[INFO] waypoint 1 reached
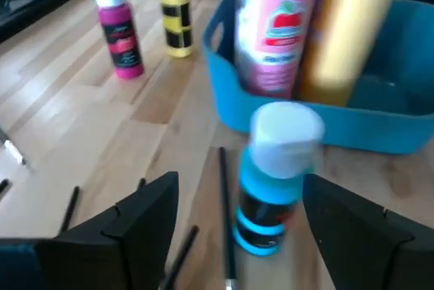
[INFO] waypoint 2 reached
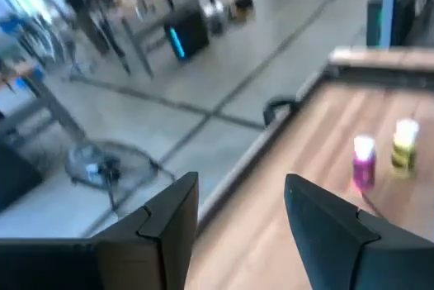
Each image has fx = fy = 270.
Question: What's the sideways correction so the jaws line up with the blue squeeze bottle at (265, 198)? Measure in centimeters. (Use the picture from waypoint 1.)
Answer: 1.1 to the right

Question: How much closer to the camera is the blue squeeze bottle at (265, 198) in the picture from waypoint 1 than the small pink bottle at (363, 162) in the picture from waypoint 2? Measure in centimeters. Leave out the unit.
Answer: 30.2

